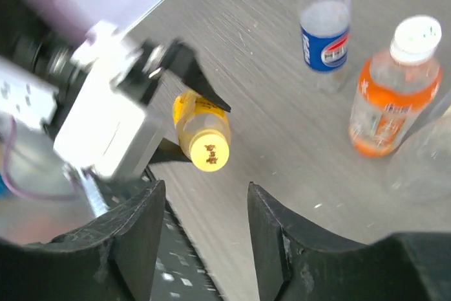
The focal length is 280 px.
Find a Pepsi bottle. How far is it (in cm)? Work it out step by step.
Location: (324, 14)
Endpoints: (303, 46), (347, 46)
Span in the image = 347 − 303 = 44 px
True span ≈ 5.3 cm
Depth = focal length × true span / span in the image = 280 × 5.3 / 44 = 33.7 cm
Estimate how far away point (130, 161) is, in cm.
14.6
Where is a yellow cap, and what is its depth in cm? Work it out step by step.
Location: (209, 148)
Endpoints: (209, 129), (209, 171)
Span in the image = 171 − 129 = 42 px
True span ≈ 3.2 cm
Depth = focal length × true span / span in the image = 280 × 3.2 / 42 = 21.3 cm
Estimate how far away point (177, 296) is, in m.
0.43
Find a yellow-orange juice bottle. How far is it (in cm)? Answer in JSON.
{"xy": [199, 119], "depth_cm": 24.0}
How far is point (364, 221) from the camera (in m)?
0.38
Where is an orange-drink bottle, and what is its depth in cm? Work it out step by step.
Location: (401, 74)
Endpoints: (366, 63), (425, 107)
Span in the image = √((425 − 366)² + (107 − 63)²) = 74 px
True span ≈ 6.6 cm
Depth = focal length × true span / span in the image = 280 × 6.6 / 74 = 25.0 cm
